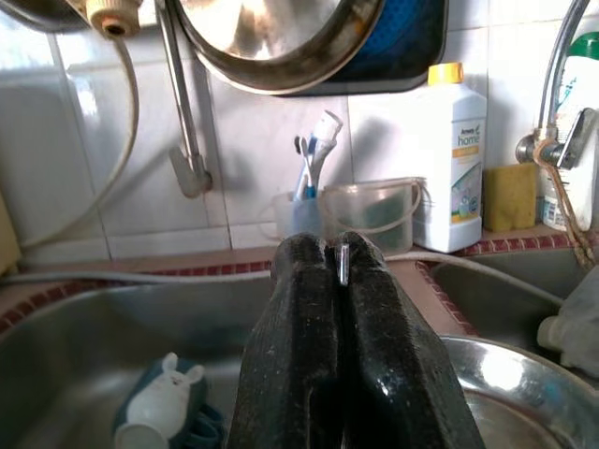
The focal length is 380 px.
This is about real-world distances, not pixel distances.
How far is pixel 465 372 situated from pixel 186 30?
467 mm

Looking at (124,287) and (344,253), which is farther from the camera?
(124,287)

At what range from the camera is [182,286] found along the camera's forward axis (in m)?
0.50

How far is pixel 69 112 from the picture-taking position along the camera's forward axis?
524mm

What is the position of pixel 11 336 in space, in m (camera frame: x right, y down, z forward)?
(-0.328, 0.128, 0.424)

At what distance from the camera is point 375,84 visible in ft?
1.62

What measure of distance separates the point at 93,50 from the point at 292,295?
571 mm

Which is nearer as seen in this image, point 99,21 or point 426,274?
point 99,21

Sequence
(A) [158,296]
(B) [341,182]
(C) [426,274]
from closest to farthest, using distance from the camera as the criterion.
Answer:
(C) [426,274], (A) [158,296], (B) [341,182]

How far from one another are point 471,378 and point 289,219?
30.5 centimetres

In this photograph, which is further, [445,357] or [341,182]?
[341,182]

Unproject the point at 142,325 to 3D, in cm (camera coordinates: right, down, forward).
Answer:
(-21.6, 14.0, 51.0)

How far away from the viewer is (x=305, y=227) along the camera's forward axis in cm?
50.3

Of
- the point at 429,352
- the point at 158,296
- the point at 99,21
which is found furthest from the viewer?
the point at 158,296

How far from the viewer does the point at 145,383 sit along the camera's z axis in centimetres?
41.9

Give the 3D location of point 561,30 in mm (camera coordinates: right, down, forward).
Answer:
(320, -238, 462)

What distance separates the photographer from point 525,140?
0.53 metres

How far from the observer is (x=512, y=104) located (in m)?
0.53

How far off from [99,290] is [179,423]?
215 mm

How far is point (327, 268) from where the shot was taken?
7.8 centimetres

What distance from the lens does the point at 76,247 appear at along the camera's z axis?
575 millimetres

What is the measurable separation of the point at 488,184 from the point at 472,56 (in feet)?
0.58

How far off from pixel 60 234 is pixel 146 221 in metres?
0.13
